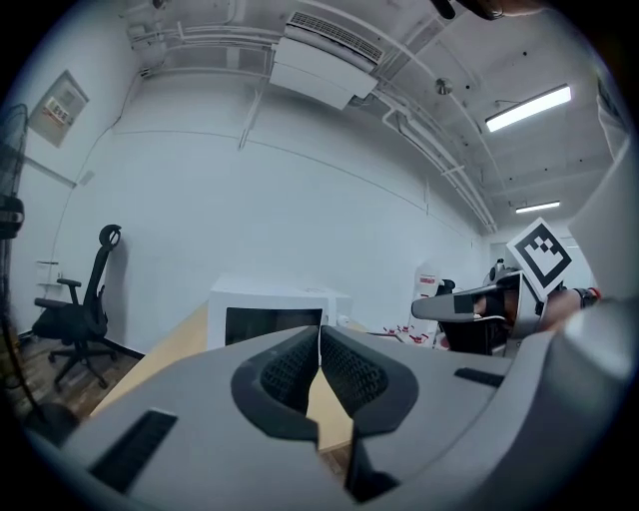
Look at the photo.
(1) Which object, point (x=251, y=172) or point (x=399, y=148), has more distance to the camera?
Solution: point (x=399, y=148)
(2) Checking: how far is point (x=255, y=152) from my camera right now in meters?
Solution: 1.25
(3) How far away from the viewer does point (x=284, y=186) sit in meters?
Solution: 1.36
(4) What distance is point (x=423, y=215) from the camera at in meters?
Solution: 2.23
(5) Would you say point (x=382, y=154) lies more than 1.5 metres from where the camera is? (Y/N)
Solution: Y
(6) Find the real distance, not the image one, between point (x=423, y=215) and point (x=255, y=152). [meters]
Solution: 2.63
